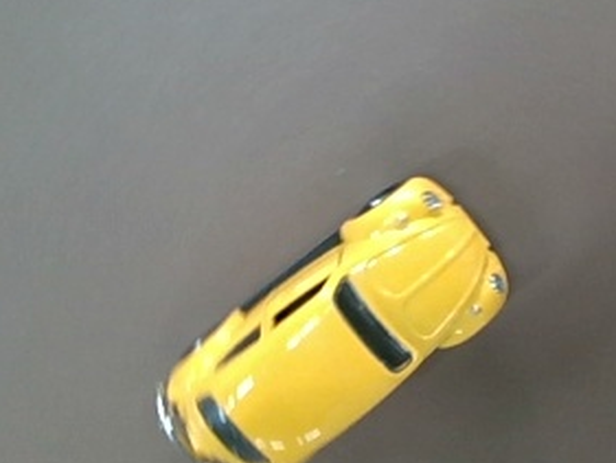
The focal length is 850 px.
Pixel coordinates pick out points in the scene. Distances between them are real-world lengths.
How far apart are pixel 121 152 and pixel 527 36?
124mm

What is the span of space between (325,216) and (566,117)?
7.8 centimetres

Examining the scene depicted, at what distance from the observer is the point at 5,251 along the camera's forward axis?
0.269 metres

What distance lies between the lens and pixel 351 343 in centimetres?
23.1

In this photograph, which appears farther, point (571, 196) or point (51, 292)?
point (51, 292)

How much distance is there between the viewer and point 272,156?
25.6 cm

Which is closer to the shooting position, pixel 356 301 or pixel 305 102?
pixel 356 301

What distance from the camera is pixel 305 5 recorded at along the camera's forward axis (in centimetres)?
24.6

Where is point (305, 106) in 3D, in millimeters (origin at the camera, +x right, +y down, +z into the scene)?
(0, -37, 252)

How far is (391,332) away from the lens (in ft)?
0.760

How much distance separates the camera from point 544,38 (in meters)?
0.241

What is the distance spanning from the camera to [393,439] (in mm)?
270

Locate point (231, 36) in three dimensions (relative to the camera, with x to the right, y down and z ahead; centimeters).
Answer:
(-2.2, -5.7, 25.0)

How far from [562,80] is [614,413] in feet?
0.349

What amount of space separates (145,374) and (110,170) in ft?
0.209

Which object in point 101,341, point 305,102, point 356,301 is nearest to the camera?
point 356,301

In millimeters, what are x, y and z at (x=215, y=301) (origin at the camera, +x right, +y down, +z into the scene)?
(-27, 21, 266)

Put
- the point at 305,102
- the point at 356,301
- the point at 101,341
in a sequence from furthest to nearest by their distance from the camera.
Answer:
the point at 101,341
the point at 305,102
the point at 356,301

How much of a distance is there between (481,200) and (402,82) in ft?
0.140

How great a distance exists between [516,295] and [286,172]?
7.9 centimetres

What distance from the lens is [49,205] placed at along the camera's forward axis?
0.265 m

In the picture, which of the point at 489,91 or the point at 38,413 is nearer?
the point at 489,91

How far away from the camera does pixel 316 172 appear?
0.838 feet
